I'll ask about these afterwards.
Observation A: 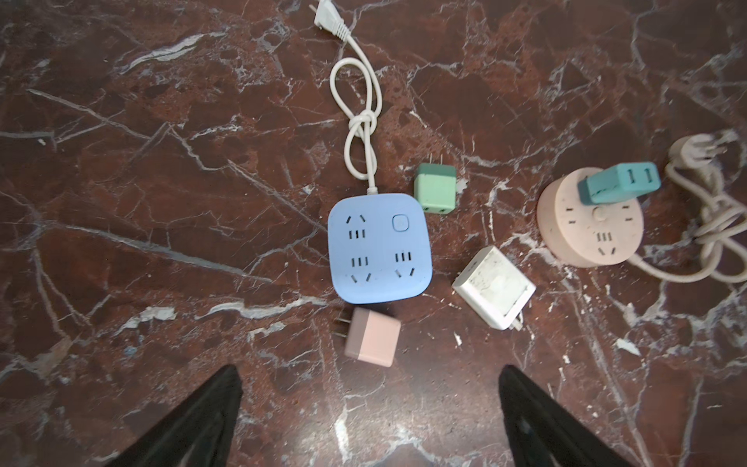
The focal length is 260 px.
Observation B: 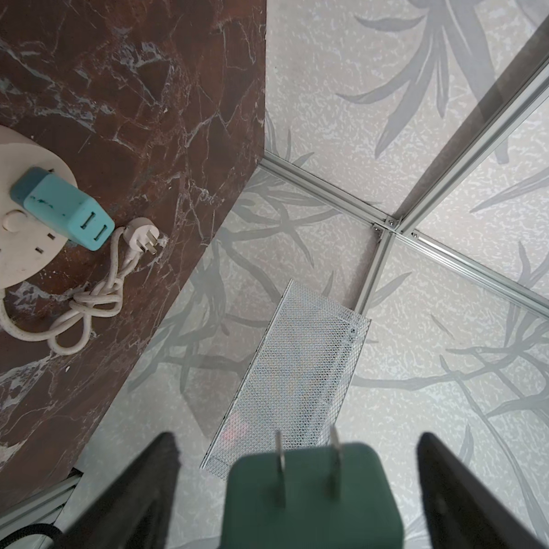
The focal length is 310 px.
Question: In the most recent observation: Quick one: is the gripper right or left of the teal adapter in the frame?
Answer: right

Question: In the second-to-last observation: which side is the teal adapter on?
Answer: right

